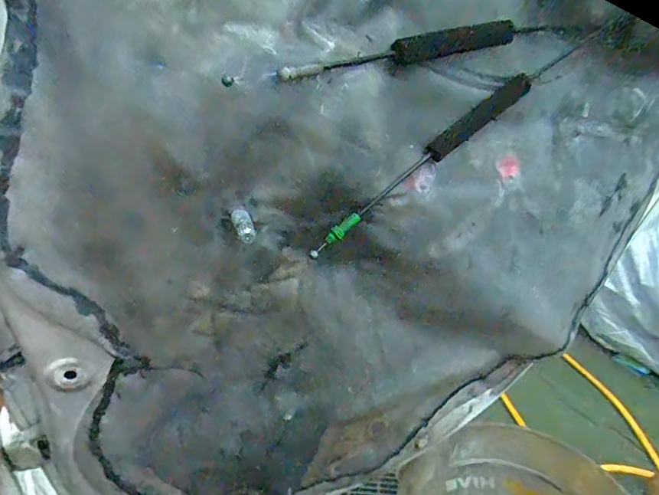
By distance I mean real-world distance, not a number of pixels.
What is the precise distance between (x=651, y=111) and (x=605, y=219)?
0.352 feet

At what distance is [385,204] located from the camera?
1.110 feet

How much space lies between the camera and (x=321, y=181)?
12.47 inches

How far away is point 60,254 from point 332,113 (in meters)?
0.203

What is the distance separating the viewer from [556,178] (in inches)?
15.44

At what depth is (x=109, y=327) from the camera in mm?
319

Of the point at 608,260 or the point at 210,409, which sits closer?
the point at 210,409

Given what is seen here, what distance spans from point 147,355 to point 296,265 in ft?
0.439

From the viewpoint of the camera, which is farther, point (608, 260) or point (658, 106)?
point (608, 260)

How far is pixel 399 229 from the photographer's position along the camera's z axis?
35.2cm

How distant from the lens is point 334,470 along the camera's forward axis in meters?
0.504

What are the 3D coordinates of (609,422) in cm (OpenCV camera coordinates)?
(64.7, 40.4, 100.5)

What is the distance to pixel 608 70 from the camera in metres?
0.365

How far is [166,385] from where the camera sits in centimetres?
35.7

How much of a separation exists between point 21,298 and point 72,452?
6.16 inches

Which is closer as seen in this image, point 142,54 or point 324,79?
point 142,54

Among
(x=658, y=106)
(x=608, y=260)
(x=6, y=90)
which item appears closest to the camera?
(x=6, y=90)

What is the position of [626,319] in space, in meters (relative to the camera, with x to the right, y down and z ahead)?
(0.729, 0.175, 1.069)

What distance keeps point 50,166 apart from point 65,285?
8.2cm

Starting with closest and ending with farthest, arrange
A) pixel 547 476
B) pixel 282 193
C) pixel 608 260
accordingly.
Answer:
pixel 282 193
pixel 608 260
pixel 547 476

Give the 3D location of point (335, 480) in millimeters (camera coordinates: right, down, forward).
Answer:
(7, 274, 514)

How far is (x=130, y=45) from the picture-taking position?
0.245 m

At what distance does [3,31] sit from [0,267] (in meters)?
0.140
